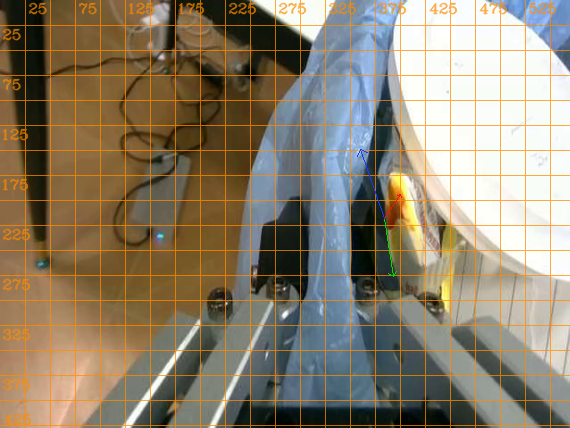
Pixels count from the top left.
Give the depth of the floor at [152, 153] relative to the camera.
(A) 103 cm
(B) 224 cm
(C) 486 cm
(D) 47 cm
(A)
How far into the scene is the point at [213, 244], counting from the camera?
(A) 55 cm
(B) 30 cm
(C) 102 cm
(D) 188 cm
(C)
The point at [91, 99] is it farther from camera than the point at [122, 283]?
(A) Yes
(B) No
(A)
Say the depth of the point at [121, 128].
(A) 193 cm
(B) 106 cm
(B)
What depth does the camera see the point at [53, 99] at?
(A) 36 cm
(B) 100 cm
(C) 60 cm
(B)
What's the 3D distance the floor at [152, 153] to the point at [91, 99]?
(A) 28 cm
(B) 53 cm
(A)
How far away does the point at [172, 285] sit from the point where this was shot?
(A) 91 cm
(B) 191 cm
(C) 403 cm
(A)
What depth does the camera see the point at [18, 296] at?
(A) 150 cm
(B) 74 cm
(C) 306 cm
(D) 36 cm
(B)
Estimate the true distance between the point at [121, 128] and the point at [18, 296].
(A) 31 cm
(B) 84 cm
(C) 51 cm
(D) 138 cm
(C)
